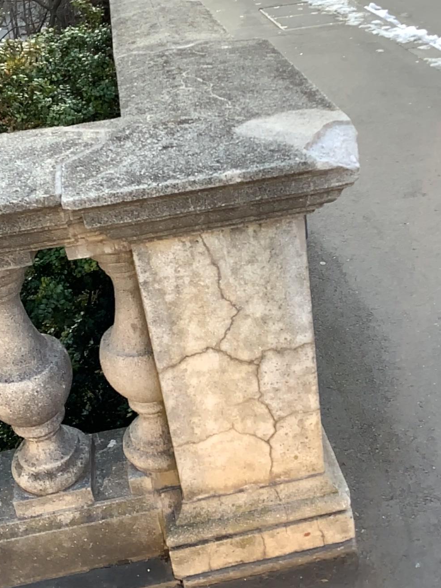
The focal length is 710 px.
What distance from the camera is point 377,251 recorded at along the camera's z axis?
302 cm

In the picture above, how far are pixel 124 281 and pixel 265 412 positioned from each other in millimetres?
436

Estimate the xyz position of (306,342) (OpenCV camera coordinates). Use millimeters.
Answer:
(186, 104, 1546)

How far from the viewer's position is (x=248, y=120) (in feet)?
4.28

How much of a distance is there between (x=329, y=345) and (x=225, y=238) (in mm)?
1213

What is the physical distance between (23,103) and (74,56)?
32cm

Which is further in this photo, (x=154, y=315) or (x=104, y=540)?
(x=104, y=540)

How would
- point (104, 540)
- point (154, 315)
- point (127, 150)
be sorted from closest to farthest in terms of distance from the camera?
point (127, 150), point (154, 315), point (104, 540)

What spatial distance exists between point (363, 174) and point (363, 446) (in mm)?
1997

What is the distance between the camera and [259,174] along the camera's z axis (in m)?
1.18

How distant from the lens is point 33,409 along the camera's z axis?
154 cm

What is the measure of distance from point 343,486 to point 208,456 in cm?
37

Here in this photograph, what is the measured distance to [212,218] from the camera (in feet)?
4.21

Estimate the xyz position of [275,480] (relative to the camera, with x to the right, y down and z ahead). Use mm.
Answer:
(131, 438, 1709)

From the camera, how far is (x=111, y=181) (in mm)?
1179

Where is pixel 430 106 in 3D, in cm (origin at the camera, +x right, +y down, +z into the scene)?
(136, -120, 451)

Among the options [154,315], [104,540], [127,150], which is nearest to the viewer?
[127,150]

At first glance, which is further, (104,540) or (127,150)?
(104,540)

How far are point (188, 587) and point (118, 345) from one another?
0.63 metres

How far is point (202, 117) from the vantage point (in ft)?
4.43

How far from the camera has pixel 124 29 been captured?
225 cm

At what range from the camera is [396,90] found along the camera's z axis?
485 centimetres
